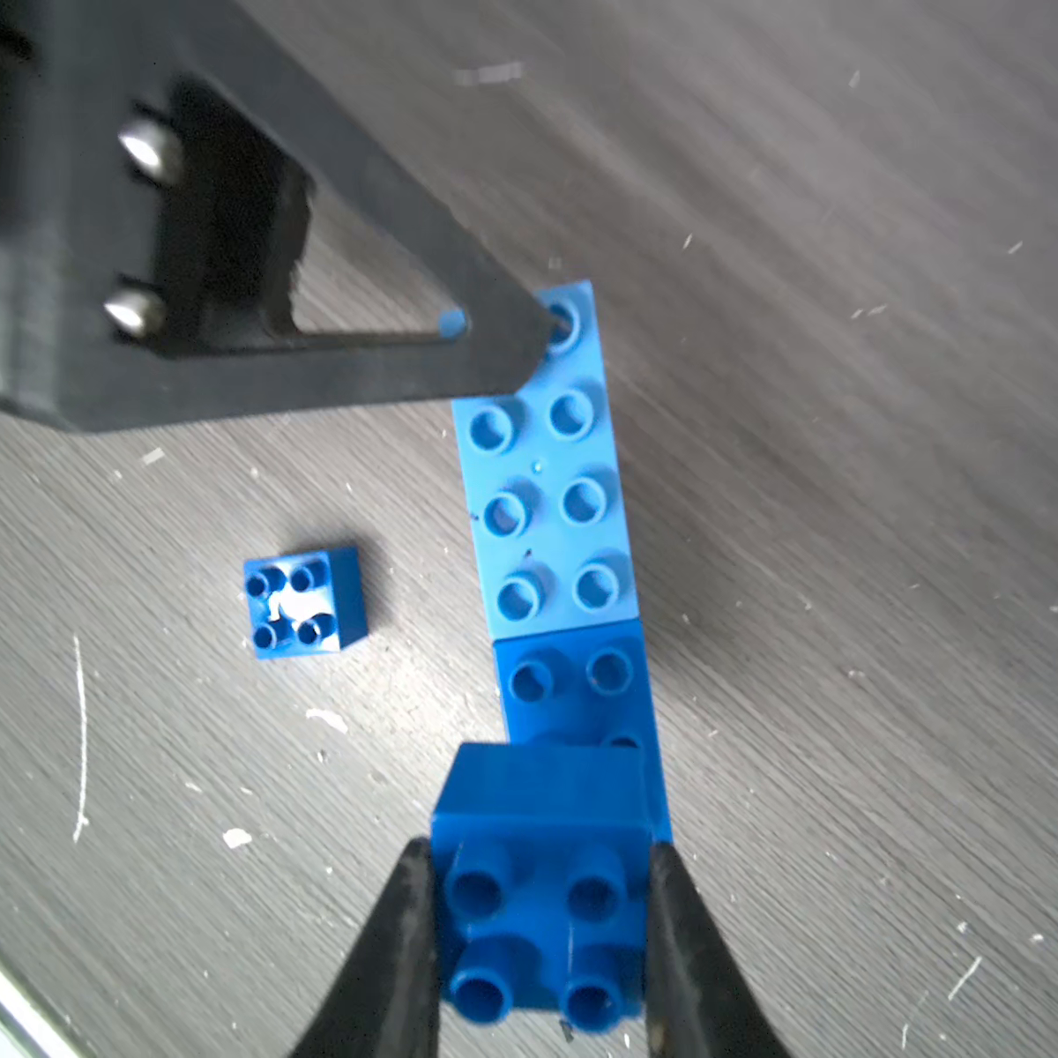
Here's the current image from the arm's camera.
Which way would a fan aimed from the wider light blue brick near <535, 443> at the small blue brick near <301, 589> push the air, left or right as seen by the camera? left
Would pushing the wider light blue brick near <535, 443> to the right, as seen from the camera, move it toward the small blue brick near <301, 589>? no
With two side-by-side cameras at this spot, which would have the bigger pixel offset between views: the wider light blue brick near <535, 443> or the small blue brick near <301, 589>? the wider light blue brick
